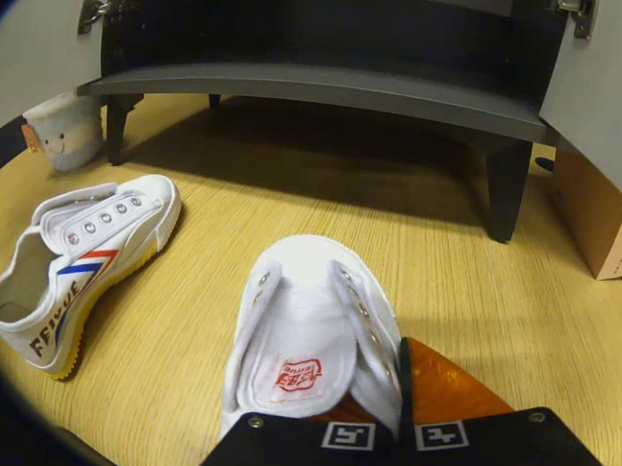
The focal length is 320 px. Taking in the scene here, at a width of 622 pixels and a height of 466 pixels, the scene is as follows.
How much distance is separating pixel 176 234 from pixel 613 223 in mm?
391

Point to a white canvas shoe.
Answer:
(309, 318)

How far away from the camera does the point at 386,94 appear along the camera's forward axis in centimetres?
18.5

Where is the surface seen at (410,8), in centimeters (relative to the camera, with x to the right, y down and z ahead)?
(12.3, -38.1, 32.6)

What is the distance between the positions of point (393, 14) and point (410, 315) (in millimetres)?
463

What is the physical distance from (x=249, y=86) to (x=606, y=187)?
13.12 inches

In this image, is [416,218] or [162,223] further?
[416,218]

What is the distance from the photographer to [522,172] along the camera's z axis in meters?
0.207

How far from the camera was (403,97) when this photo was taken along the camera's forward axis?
182 millimetres

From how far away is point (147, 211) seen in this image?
21.7cm

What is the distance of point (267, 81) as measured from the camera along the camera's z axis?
0.203 metres

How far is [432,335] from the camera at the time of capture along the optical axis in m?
0.185

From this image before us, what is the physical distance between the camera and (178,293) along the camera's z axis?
0.691 feet

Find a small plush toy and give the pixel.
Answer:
(60, 130)

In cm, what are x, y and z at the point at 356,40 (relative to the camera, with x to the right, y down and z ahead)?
(5.1, -33.7, 39.0)

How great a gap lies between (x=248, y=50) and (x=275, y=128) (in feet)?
0.450

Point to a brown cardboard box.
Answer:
[608, 217]

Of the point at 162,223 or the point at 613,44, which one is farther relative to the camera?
the point at 162,223

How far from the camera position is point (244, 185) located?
1.027ft

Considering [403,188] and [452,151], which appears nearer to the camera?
[403,188]
